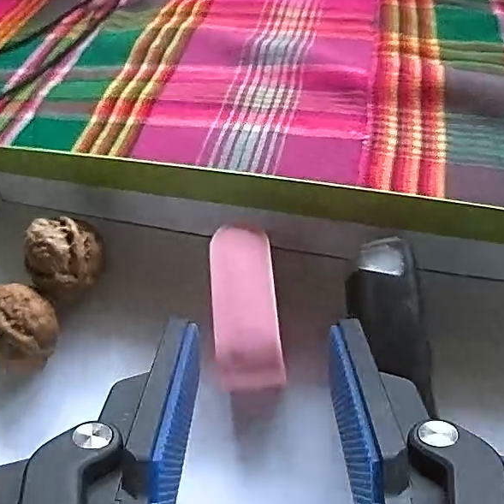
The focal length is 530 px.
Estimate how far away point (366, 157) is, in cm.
20.4
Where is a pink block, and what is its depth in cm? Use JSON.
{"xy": [250, 360], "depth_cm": 13.5}
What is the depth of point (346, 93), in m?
0.229
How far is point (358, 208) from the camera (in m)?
0.153
